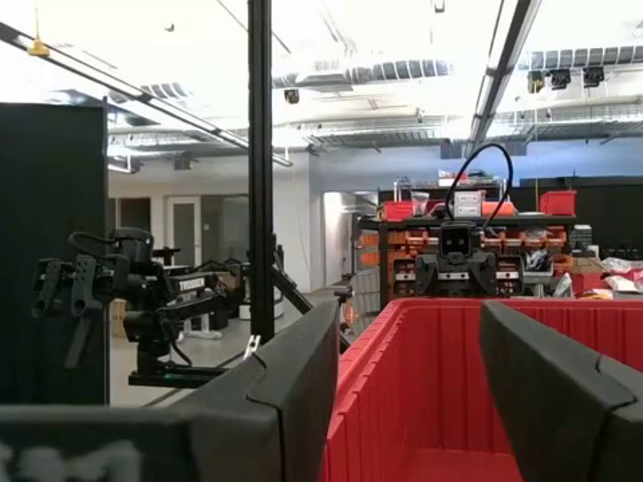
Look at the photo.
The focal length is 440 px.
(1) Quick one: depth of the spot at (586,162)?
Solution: 4.67 meters from the camera.
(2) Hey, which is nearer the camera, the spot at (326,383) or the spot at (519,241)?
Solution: The nearer one is the spot at (326,383).
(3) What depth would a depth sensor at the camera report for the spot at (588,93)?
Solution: The camera is 4.14 meters from the spot at (588,93).
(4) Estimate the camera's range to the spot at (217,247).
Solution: Around 5.35 meters.
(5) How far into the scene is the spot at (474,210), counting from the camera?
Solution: Close to 2.16 meters.
